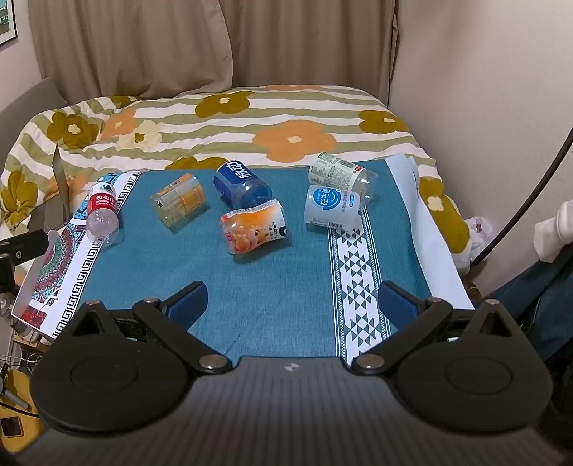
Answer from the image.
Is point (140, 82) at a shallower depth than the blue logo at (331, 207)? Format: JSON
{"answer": false}
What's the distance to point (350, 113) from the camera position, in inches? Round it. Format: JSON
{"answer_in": 42}
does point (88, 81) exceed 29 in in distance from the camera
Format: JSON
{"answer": true}
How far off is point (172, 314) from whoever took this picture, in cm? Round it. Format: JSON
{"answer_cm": 9}
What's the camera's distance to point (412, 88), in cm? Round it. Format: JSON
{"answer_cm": 110}
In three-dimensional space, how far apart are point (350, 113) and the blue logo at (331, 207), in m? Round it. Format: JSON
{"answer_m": 0.86}
